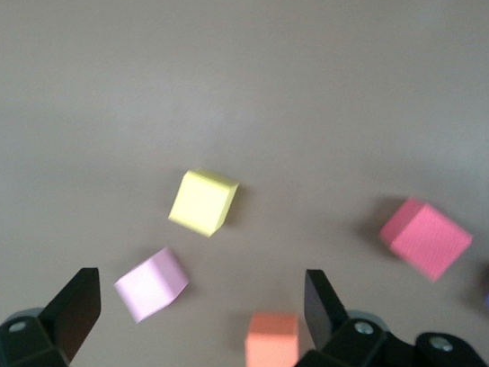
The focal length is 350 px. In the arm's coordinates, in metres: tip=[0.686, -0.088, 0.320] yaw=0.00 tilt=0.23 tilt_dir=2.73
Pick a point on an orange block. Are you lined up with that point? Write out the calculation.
Orange block: at (271, 343)
Where the gripper would land: (267, 202)
Error right in the picture: about 0.008 m
Error up in the picture: about -0.166 m
Picture right, in the arm's axes = (cos(yaw), sin(yaw)) = (cos(0.00), sin(0.00)) = (1.000, 0.000)
Picture up, in the arm's axes = (-sin(yaw), cos(yaw)) = (0.000, 1.000)
Move = error right * picture right + error up * picture up = 0.008 * (1.000, 0.000) + (-0.166) * (0.000, 1.000) = (0.008, -0.166) m
Goal = tip + move = (0.686, -0.088) + (0.008, -0.166) = (0.694, -0.254) m
Distance to move = sqrt(0.008^2 + (-0.166)^2) = 0.166 m
Lined up (within 0.02 m)? 0.166 >= 0.02, so no
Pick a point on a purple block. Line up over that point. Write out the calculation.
Purple block: at (155, 281)
Where the gripper would land: (267, 202)
Error right in the picture: about -0.144 m
Error up in the picture: about -0.100 m
Picture right, in the arm's axes = (cos(yaw), sin(yaw)) = (cos(0.00), sin(0.00)) = (1.000, 0.000)
Picture up, in the arm's axes = (-sin(yaw), cos(yaw)) = (0.000, 1.000)
Move = error right * picture right + error up * picture up = -0.144 * (1.000, 0.000) + (-0.100) * (0.000, 1.000) = (-0.144, -0.100) m
Goal = tip + move = (0.686, -0.088) + (-0.144, -0.100) = (0.542, -0.188) m
Distance to move = sqrt((-0.144)^2 + (-0.100)^2) = 0.175 m
Lined up before the move (within 0.02 m)? 0.175 >= 0.02, so no
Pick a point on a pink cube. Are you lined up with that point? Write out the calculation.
Pink cube: at (417, 234)
Where the gripper would land: (267, 202)
Error right in the picture: about 0.172 m
Error up in the picture: about -0.027 m
Picture right, in the arm's axes = (cos(yaw), sin(yaw)) = (cos(0.00), sin(0.00)) = (1.000, 0.000)
Picture up, in the arm's axes = (-sin(yaw), cos(yaw)) = (0.000, 1.000)
Move = error right * picture right + error up * picture up = 0.172 * (1.000, 0.000) + (-0.027) * (0.000, 1.000) = (0.172, -0.027) m
Goal = tip + move = (0.686, -0.088) + (0.172, -0.027) = (0.858, -0.115) m
Distance to move = sqrt(0.172^2 + (-0.027)^2) = 0.174 m
Lined up (within 0.02 m)? 0.174 >= 0.02, so no
